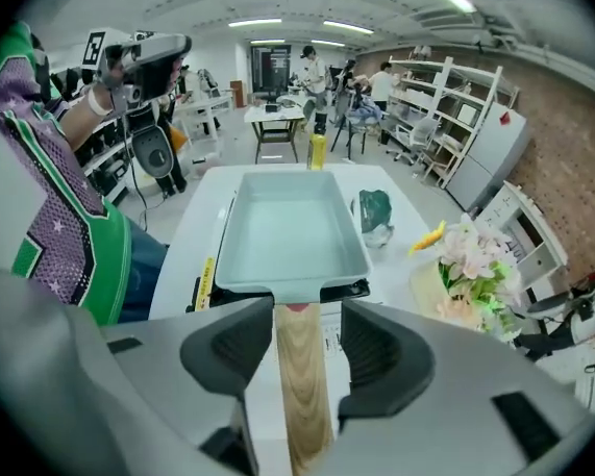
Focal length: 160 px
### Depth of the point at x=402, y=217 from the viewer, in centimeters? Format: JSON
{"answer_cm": 41.8}

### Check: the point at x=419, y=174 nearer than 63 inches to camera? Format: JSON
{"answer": false}

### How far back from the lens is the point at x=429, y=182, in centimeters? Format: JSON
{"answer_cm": 203.1}

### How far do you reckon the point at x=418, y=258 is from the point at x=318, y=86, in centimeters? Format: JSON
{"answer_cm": 325.3}

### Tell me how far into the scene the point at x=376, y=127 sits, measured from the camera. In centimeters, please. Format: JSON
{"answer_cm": 306.0}

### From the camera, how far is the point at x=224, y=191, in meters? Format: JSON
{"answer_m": 0.467}

